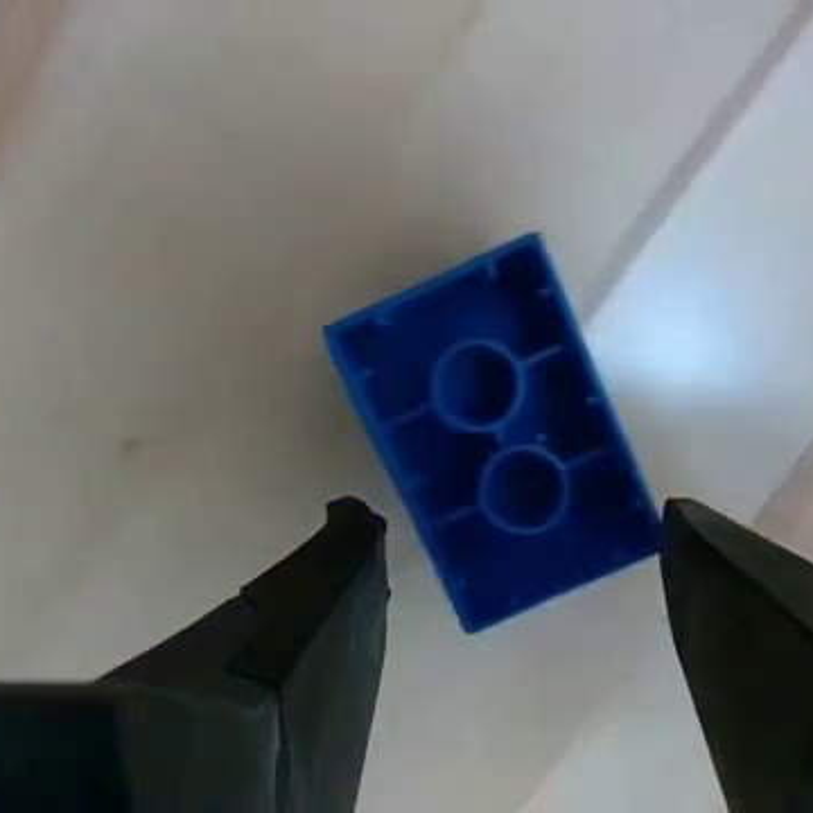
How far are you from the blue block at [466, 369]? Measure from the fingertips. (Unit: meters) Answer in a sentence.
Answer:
From the fingertips, the distance to the blue block at [466, 369] comes to 0.026m.
